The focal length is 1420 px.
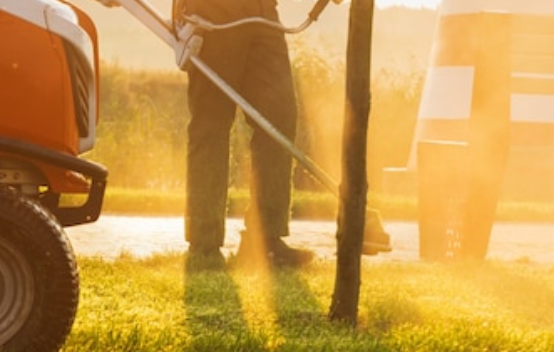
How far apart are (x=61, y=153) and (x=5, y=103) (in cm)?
21

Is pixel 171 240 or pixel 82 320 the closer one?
pixel 82 320

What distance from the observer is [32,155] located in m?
3.82

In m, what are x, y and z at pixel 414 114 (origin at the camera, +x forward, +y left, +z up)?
(12.99, -1.25, 0.56)

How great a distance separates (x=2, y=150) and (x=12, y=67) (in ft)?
0.73

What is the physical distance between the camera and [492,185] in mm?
6742

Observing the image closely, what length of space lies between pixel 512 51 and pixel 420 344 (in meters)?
2.89

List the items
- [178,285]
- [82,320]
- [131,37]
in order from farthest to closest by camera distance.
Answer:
[131,37] → [178,285] → [82,320]

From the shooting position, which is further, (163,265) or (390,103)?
(390,103)

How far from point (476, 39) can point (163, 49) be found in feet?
181

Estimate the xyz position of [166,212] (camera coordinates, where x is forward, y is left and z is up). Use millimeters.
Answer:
(9328, 726, -236)

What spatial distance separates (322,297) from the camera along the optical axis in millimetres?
5359

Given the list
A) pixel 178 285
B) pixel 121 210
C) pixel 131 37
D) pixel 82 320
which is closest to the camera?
pixel 82 320

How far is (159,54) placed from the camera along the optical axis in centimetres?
5909

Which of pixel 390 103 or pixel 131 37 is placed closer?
pixel 390 103

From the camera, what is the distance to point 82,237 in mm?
7749

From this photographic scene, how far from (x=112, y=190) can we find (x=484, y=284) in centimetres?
432

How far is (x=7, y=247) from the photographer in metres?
3.71

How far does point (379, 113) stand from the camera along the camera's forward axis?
12940 mm

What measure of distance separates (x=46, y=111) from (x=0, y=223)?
361mm

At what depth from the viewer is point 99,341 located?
13.2ft

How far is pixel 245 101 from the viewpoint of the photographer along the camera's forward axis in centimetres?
584

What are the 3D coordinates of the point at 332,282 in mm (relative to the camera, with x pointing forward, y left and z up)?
(5777, -224, -430)
